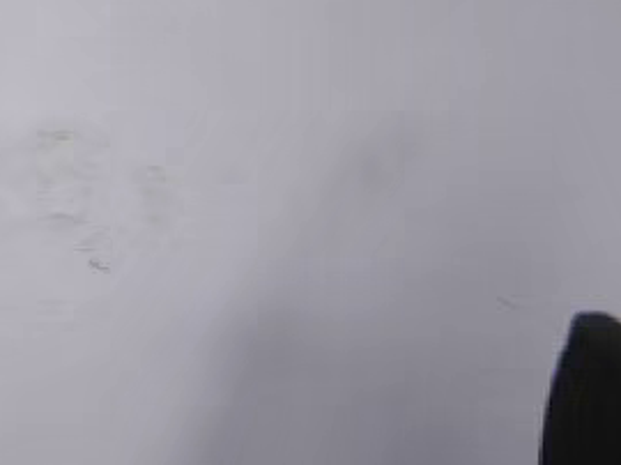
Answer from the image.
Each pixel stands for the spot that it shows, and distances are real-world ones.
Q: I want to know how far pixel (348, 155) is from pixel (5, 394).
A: About 0.136m apart.
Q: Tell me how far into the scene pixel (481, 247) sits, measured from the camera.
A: It's 0.385m away.
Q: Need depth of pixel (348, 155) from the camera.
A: Depth: 0.378m.
